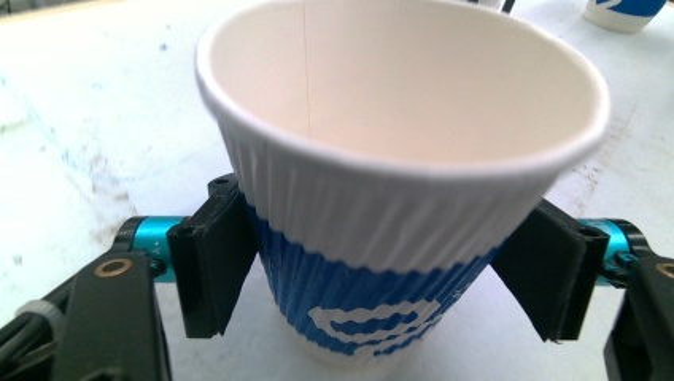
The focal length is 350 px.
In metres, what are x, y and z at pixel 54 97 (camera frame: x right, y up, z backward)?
(-0.161, 0.053, -0.196)

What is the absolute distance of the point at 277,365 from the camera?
111 mm

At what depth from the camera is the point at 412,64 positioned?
0.294ft

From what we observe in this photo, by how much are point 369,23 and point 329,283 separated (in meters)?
0.06

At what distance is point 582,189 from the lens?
181mm

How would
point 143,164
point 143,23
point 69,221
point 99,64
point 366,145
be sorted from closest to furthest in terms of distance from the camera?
point 366,145 → point 69,221 → point 143,164 → point 99,64 → point 143,23

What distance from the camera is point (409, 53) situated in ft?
0.29

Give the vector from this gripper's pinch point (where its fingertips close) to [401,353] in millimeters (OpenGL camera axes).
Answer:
(12, -49, -5)

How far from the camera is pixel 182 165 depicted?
168mm

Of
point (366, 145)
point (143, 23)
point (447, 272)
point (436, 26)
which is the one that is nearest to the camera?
point (447, 272)

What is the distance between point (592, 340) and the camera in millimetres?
126

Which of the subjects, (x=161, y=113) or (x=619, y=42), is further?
(x=619, y=42)

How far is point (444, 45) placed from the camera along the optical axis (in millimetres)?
84

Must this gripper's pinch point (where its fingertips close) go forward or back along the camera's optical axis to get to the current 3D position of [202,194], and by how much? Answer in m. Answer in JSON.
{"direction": "forward", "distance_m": 0.045}

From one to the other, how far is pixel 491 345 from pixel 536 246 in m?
0.06

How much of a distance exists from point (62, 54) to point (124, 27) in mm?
52

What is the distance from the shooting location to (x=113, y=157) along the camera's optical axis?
0.17m

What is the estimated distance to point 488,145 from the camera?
81mm

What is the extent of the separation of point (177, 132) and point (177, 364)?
0.12 meters

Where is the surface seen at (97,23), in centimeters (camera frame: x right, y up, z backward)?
(-18.4, 12.8, -26.3)

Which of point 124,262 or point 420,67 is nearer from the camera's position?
point 124,262

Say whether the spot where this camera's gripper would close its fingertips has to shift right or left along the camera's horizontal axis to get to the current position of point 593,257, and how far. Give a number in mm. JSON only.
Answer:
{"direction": "right", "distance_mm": 38}

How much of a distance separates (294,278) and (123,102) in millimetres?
185

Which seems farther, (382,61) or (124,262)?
(382,61)

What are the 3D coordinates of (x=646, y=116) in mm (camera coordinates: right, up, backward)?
(216, 50, -238)

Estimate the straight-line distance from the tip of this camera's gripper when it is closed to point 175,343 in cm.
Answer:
7.8

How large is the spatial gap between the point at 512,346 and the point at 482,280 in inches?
1.03
